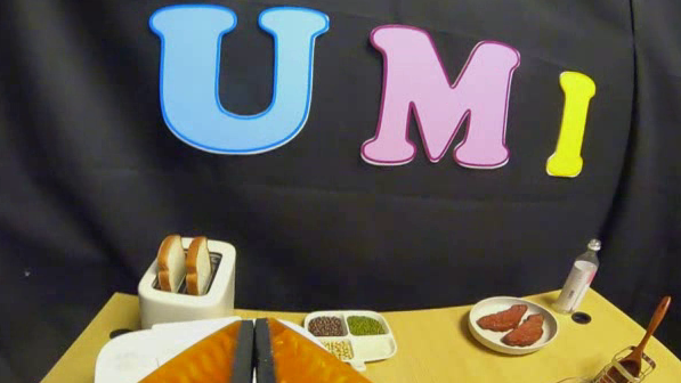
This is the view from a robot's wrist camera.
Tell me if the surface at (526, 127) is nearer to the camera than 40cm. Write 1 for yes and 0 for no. 0
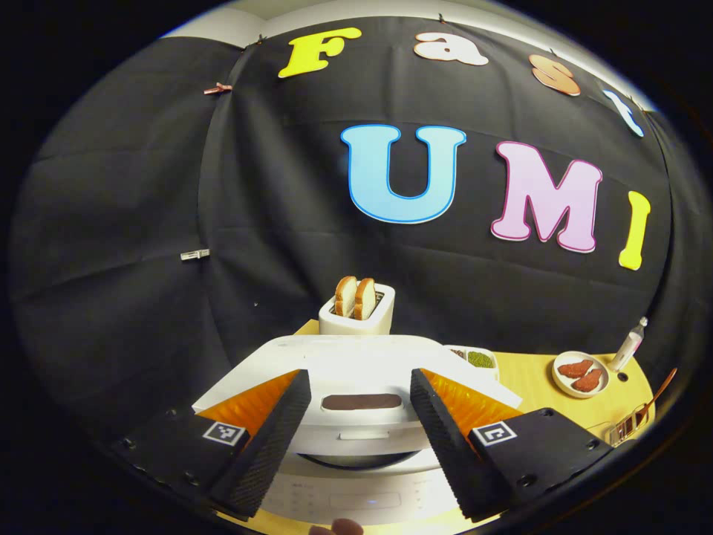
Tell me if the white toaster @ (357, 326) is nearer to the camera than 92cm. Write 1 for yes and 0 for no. 1
